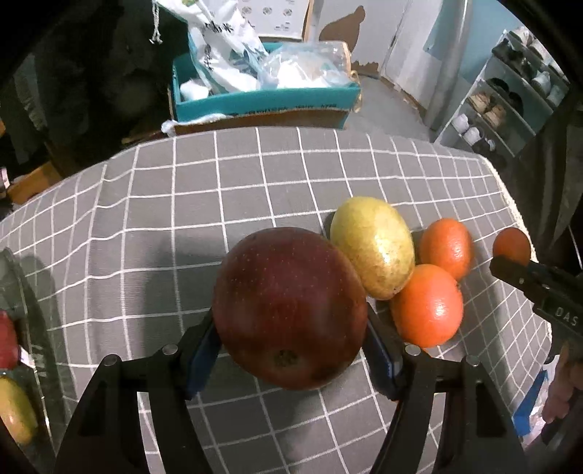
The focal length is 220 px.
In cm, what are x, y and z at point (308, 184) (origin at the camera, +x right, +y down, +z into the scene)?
(1.7, -5.7, 20.2)

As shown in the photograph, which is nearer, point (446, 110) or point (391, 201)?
point (391, 201)

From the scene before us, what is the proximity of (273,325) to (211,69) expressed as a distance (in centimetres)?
43.0

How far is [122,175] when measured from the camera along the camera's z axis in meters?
0.15

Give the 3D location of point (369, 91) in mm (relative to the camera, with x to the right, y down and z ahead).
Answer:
(520, -1011, 1138)

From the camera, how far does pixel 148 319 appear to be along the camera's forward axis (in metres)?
0.12

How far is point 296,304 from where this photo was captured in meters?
0.07

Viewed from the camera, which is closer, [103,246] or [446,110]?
[103,246]

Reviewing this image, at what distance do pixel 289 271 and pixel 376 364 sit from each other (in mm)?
53

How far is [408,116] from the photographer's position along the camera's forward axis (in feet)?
3.56

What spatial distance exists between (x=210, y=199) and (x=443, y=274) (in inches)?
7.63

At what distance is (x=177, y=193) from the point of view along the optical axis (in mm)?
168

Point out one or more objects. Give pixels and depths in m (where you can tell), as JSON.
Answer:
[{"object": "dark red apple", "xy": [290, 306], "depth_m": 0.070}, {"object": "yellow-green mango", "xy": [372, 246], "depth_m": 0.128}, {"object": "teal cardboard box", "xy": [262, 100], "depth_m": 0.309}, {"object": "bright orange", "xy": [426, 305], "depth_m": 0.126}, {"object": "container", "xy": [15, 277]}]

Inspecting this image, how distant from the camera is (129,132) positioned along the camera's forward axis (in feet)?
1.71

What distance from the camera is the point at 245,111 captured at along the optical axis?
0.32 metres

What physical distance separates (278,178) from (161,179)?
4.19 inches

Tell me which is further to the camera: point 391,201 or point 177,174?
point 391,201

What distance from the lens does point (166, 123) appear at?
0.945 ft
